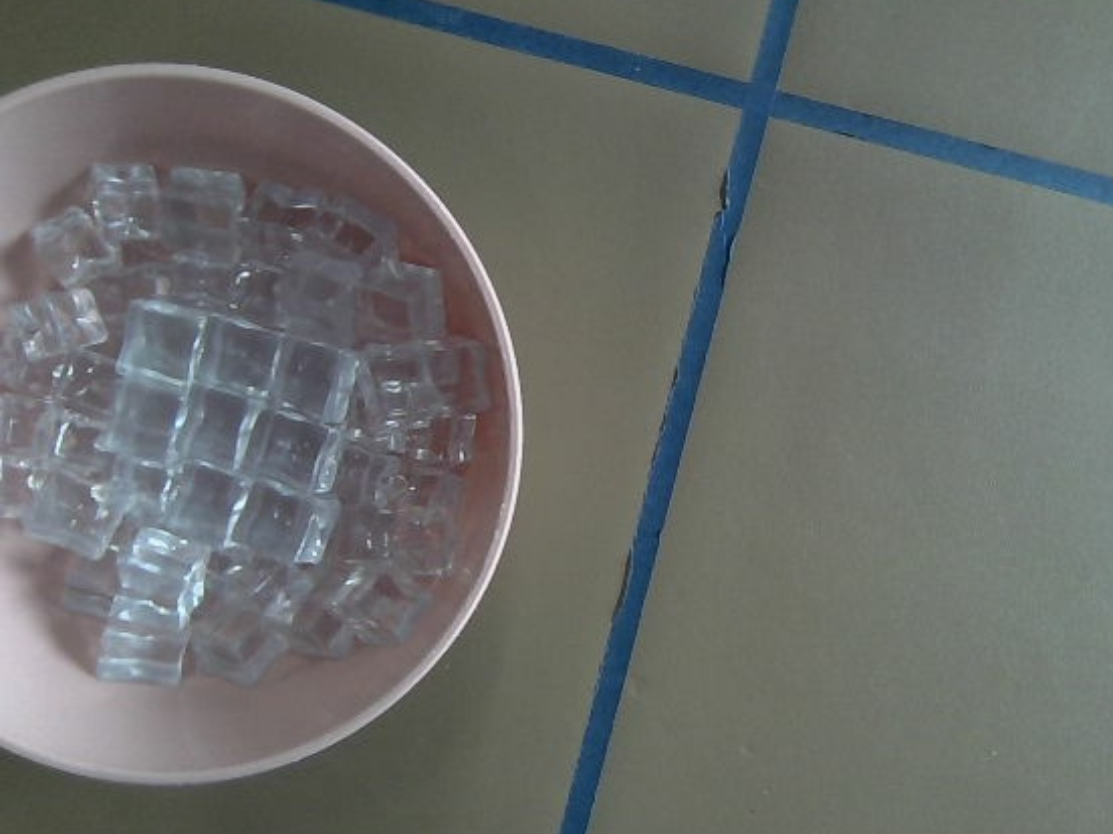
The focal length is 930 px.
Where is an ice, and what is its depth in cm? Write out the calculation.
Position in the image: (73, 252)
Opposite edges: (57, 216), (87, 276)
Span in the image = √((87 - 57)² + (276 - 216)²) = 67 px
Actual span ≈ 2.1 cm
Distance = focal length · actual span / span in the image = 930 · 2.1 / 67 = 29.1 cm
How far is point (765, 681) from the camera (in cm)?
35.9
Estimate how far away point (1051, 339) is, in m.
0.357
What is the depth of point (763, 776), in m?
0.361
